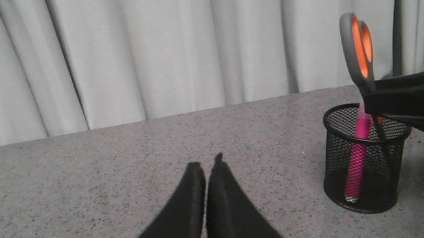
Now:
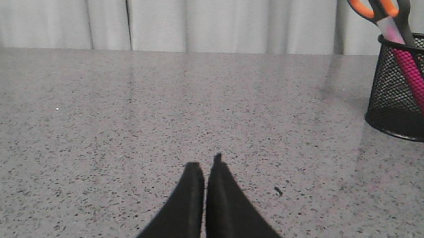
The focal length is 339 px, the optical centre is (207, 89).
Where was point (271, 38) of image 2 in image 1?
[227, 89]
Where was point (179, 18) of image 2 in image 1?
[132, 89]
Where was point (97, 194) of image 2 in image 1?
out of view
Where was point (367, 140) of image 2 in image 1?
[330, 234]
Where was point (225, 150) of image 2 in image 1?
out of view
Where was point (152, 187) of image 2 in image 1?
out of view
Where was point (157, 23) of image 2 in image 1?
[111, 99]
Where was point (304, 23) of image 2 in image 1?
[257, 71]
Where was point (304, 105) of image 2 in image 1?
[268, 188]
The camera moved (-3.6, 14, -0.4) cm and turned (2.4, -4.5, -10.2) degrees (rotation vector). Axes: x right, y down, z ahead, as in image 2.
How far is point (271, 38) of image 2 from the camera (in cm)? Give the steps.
Match in image 1: (227, 89)
Lens distortion: small
Without the rotation = (227, 89) rotated by (-2.4, 4.5, 10.2) degrees = (252, 109)
Disparity in y = 109 - 38 = 71 px
Pixels from centre = 109 - 89 = 20 px
Depth = (focal length · move down - pixels from centre · move ahead) / disparity = (339 · 14 - 20 · (-0.4)) / 71 = (4746 - (-8)) / 71 = 4754 / 71 = 67.0 cm
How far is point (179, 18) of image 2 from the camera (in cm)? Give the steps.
Match in image 1: (132, 89)
Lens distortion: small
Without the rotation = (132, 89) rotated by (-2.4, 4.5, 10.2) degrees = (159, 92)
Disparity in y = 92 - 18 = 74 px
Pixels from centre = 92 - 89 = 3 px
Depth = (focal length · move down - pixels from centre · move ahead) / disparity = (339 · 14 - 3 · (-0.4)) / 74 = (4746 - (-1.2)) / 74 = 4747.2 / 74 = 64.2 cm
